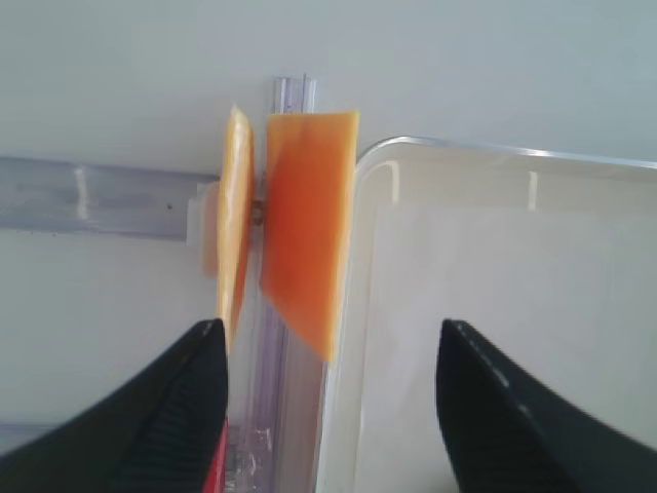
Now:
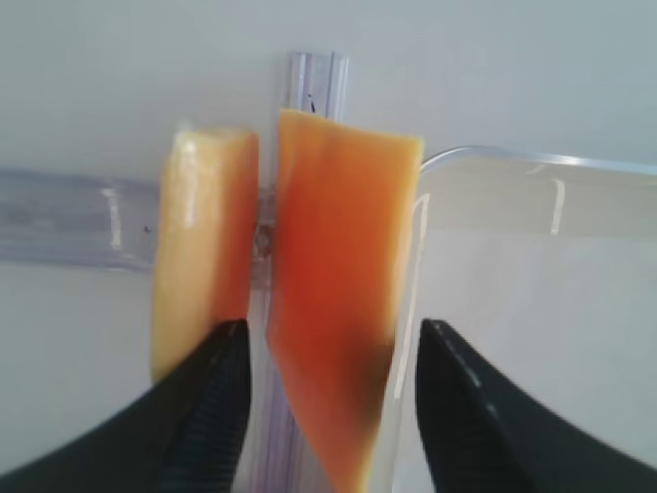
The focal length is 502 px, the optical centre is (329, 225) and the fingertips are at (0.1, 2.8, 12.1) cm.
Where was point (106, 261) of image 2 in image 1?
[146, 232]
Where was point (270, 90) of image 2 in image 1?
[261, 103]
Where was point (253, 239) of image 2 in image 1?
[251, 211]
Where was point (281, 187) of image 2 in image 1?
[270, 170]
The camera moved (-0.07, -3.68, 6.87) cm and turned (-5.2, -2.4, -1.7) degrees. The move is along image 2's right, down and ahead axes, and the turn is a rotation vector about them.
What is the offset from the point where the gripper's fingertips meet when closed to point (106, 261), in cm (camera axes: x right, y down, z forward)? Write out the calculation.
Same point in image 1: (146, 232)
Lens distortion: small
With the camera's turn undone = (146, 232) rotated by (5.2, 2.4, 1.7) degrees = (169, 182)
Shift in y = 182 - 261 = -79 px
Pixels from centre = 182 - 225 = -43 px
Depth = (focal length * move down - pixels from centre * move ahead) / shift = (502 * (-3.68) - (-43) * 6.87) / (-79) = (-1847.36 - (-295.41)) / (-79) = -1551.95 / (-79) = 19.6 cm
Right of the camera = (x - centre x) * depth / focal length = (106 - 329) * 19.6 / 502 = -8.7 cm
Down from the camera = (y - centre y) * depth / focal length = (261 - 225) * 19.6 / 502 = 1.4 cm
From the fingertips = (right, down, depth) - fingertips = (-8.7, 1.4, 19.6) - (0.1, 2.8, 12.1) = (-8.8, -1.4, 7.5) cm
Between the fingers? no
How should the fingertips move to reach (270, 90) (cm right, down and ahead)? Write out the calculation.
Same point in image 1: (261, 103)
Lens distortion: small
With the camera's turn undone = (261, 103) rotated by (5.2, 2.4, 1.7) degrees = (285, 53)
Shift in y = 53 - 90 = -37 px
Pixels from centre = 53 - 225 = -172 px
Depth = (focal length * move down - pixels from centre * move ahead) / shift = (502 * (-3.68) - (-172) * 6.87) / (-37) = (-1847.36 - (-1181.64)) / (-37) = -665.72 / (-37) = 18.0 cm
Right of the camera = (x - centre x) * depth / focal length = (270 - 329) * 18.0 / 502 = -2.1 cm
Down from the camera = (y - centre y) * depth / focal length = (90 - 225) * 18.0 / 502 = -4.8 cm
From the fingertips = (right, down, depth) - fingertips = (-2.1, -4.8, 18.0) - (0.1, 2.8, 12.1) = (-2.2, -7.6, 5.9) cm
Between the fingers? no
